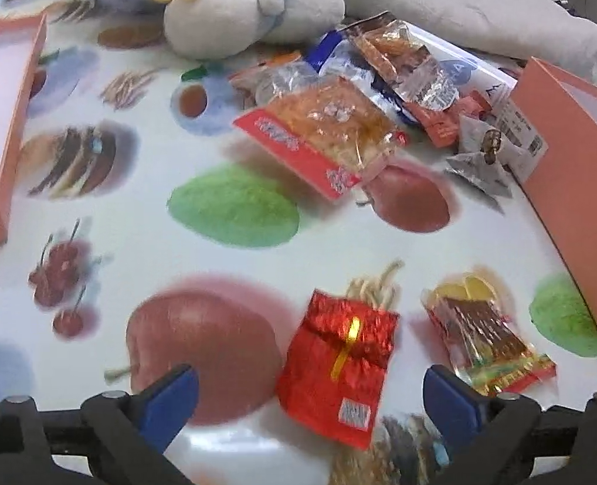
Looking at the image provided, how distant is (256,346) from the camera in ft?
0.784

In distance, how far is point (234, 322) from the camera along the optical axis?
0.809 feet

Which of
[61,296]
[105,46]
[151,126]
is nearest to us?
[61,296]

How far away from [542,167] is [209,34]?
357mm

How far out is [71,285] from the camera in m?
0.230

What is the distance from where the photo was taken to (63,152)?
305 millimetres

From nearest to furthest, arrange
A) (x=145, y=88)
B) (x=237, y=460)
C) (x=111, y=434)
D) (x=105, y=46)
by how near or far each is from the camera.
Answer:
(x=111, y=434), (x=237, y=460), (x=145, y=88), (x=105, y=46)

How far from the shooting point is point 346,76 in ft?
1.437

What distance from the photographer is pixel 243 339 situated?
23.9cm

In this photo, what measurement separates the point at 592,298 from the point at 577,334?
43 mm

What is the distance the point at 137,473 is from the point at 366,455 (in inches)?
6.44

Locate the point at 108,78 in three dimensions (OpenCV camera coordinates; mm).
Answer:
(-184, -161, 377)

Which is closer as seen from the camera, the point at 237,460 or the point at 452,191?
the point at 237,460

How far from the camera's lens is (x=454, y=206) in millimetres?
375

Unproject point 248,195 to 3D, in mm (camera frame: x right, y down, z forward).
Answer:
(-36, -34, 317)

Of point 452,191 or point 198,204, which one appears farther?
point 452,191

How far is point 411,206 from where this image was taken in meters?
0.359

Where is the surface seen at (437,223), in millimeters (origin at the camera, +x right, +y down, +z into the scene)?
(115, -16, 353)

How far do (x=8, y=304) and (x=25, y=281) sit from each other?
0.018 m

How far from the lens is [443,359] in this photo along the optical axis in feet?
0.857

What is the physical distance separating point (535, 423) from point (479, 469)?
0.084ft

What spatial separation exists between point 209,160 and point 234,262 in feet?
0.325

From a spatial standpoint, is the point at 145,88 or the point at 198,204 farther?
the point at 145,88
